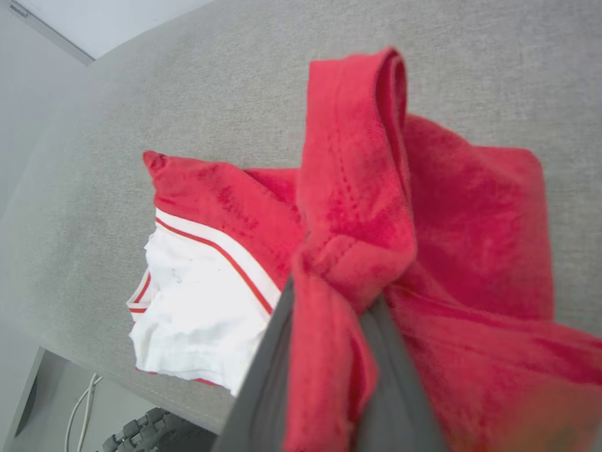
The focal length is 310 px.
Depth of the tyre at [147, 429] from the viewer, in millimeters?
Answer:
It's roughly 467 millimeters from the lens.
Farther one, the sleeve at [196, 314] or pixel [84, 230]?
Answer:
Pixel [84, 230] is further.
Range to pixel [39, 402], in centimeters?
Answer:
Looks like 97.7 centimeters.
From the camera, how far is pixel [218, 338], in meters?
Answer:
The camera is 0.210 meters from pixel [218, 338].
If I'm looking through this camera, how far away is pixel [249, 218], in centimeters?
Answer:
Depth: 21.8 centimeters.
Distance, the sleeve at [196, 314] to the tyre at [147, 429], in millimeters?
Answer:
Roughly 379 millimeters.
